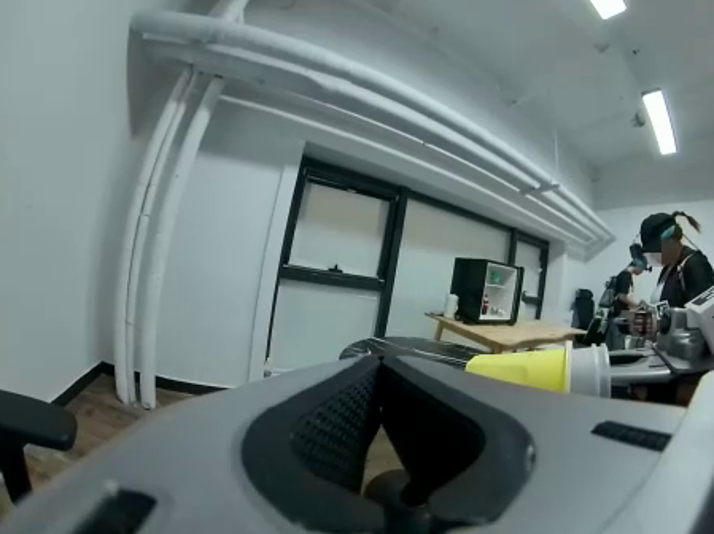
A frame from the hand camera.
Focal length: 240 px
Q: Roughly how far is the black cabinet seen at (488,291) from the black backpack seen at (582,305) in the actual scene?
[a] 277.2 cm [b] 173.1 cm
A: [a] 277.2 cm
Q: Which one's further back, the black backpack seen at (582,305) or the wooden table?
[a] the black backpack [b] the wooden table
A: [a] the black backpack
